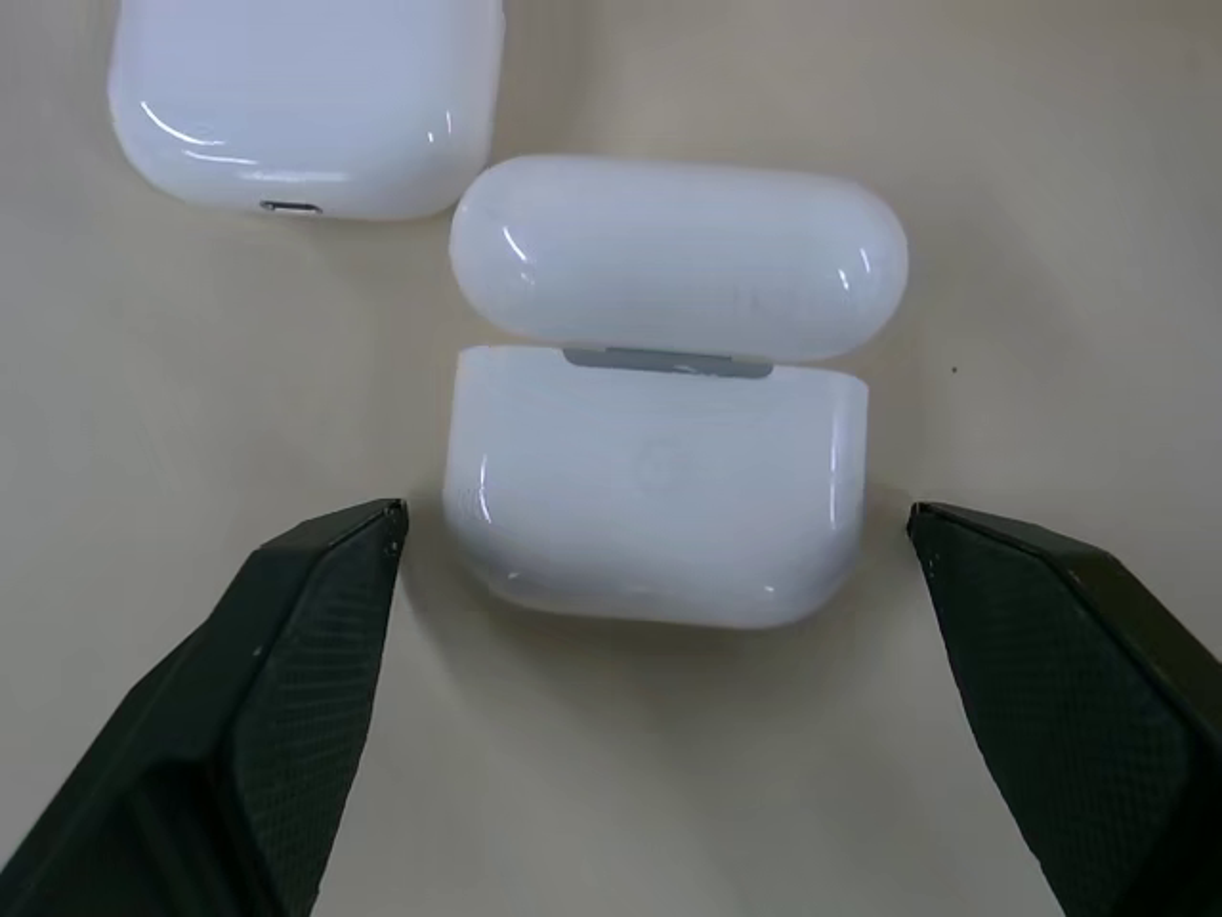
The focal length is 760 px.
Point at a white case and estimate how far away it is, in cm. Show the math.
Position in the image: (298, 106)
Opposite edges: (113, 109), (493, 109)
Size in pixels = 493 − 113 = 380 px
True size ≈ 4.6 cm
Depth = focal length × true size / size in pixels = 760 × 4.6 / 380 = 9.2 cm
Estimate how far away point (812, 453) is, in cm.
8.7
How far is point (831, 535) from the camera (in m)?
0.086
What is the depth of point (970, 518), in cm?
8.4
